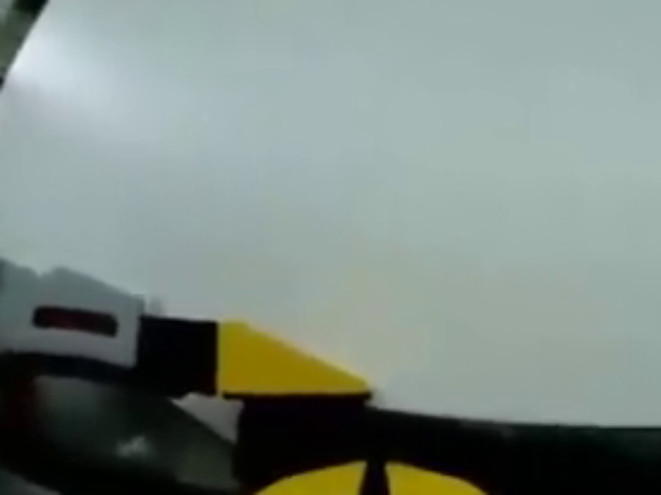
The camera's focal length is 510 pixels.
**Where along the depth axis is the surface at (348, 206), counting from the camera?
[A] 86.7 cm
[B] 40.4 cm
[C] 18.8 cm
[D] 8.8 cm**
[C] 18.8 cm

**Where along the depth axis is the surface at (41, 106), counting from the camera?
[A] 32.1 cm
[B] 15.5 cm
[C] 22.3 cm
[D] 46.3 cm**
[D] 46.3 cm

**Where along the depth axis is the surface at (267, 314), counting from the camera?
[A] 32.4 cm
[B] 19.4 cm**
[B] 19.4 cm

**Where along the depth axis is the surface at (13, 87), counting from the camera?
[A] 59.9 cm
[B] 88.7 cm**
[A] 59.9 cm

